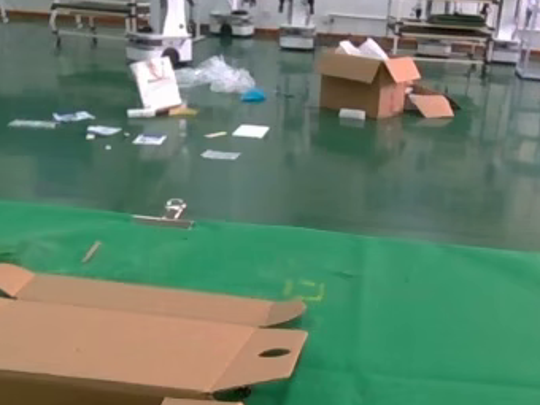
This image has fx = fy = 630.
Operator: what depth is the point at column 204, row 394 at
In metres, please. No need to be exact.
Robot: Estimated at 0.4 metres.
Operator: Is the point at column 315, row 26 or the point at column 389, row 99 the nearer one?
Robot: The point at column 389, row 99.
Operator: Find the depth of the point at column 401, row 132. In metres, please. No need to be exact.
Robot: That's 3.8 metres.
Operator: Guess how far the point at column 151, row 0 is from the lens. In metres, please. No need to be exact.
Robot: It's roughly 5.1 metres from the lens.
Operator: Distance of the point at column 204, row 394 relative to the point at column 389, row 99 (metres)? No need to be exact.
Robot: My estimate is 3.8 metres.
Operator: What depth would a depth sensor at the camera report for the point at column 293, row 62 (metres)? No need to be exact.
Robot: About 5.4 metres from the camera.
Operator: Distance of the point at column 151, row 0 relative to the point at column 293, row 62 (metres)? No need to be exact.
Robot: My estimate is 1.2 metres.
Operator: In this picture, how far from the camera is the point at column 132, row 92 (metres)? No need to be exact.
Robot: 4.4 metres or so.
